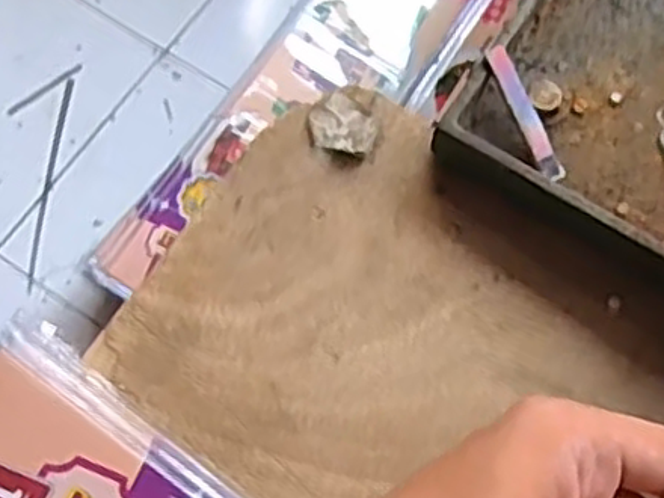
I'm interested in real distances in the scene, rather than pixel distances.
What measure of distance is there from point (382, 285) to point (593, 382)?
0.086 m

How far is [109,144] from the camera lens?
1.194 meters

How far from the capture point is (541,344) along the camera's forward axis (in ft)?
1.154

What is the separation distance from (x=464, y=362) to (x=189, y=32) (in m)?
0.977

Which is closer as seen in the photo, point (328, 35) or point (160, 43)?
point (328, 35)

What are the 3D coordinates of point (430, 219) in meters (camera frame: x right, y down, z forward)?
(0.038, -0.011, 0.364)

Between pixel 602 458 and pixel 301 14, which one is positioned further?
pixel 301 14

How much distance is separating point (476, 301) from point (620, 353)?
0.187 ft

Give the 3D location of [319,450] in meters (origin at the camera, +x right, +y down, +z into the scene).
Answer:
(-0.004, 0.072, 0.342)

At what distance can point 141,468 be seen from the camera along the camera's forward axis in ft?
1.008

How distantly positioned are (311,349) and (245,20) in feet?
3.132

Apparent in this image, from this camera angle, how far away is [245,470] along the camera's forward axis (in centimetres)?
34.5

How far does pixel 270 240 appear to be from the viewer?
36.2 cm

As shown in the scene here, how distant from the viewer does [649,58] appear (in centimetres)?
37.1

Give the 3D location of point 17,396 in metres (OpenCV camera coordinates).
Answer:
(-0.102, 0.048, 0.315)

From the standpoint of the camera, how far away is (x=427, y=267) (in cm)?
35.9

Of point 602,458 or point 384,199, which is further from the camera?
point 384,199

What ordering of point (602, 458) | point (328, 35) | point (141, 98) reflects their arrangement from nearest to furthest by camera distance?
point (602, 458) → point (328, 35) → point (141, 98)

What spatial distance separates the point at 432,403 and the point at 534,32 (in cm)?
15.3

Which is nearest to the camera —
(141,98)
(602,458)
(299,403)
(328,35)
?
(602,458)

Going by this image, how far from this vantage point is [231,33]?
123.3cm

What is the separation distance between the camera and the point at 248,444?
344 millimetres

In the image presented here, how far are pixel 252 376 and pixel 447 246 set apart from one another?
8.8 cm
